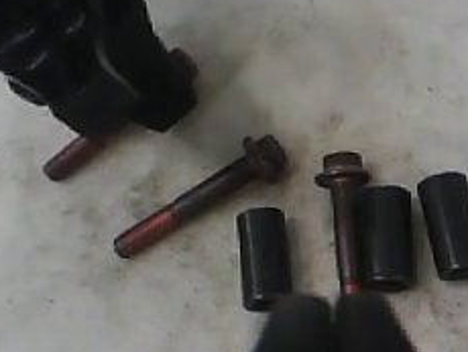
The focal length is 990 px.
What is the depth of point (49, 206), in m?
0.406
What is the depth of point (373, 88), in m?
0.383
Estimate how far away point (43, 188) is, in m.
0.411
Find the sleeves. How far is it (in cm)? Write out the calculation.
Pixel: (385, 237)
Edge pixels: (384, 185), (391, 292)
Apparent span = √((391 − 384)² + (292 − 185)²) = 107 px
Physical span ≈ 3.7 cm
Distance from the camera = focal length × physical span ÷ apparent span = 990 × 3.7 ÷ 107 = 34.2 cm
